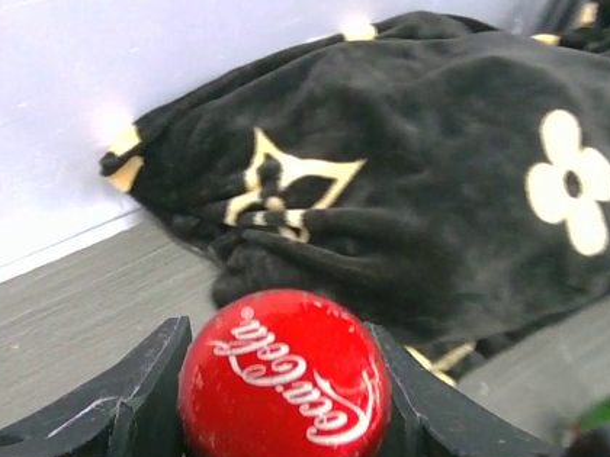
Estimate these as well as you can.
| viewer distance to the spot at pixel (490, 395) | 496 mm |
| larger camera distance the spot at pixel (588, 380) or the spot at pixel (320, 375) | The spot at pixel (588, 380) |
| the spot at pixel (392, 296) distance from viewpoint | 433 mm |
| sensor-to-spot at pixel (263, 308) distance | 105 mm |
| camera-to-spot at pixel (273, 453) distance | 88 mm |
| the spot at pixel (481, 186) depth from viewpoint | 435 mm |
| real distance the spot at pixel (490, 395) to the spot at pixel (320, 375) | 450 mm |
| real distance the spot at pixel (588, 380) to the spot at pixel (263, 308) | 499 mm |
